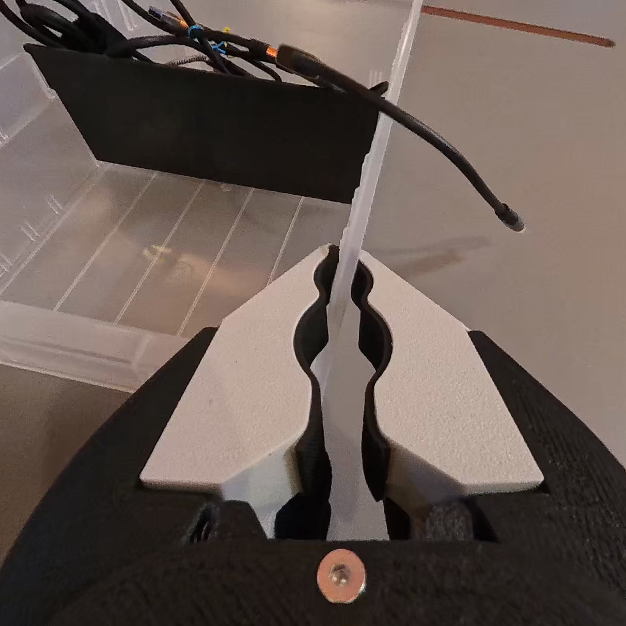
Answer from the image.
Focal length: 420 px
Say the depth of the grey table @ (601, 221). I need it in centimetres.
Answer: 25.8 centimetres.
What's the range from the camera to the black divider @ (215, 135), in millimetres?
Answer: 220 millimetres.
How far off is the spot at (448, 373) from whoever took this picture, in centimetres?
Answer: 8.3 centimetres.
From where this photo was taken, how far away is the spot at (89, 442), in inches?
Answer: 3.0 inches.
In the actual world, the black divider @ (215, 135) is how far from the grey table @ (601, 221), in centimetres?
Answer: 24.8 centimetres.
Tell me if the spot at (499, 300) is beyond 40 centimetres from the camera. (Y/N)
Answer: N.
